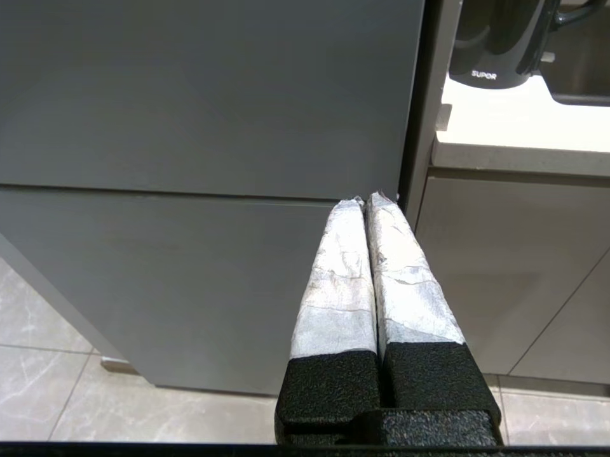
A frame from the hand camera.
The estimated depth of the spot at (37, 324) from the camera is 1337 millimetres.
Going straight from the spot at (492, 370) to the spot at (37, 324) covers 1373 millimetres.
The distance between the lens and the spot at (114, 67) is 413 millimetres.
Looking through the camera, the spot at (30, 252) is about 696 millimetres away.
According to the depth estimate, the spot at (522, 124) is 534 millimetres from the camera.
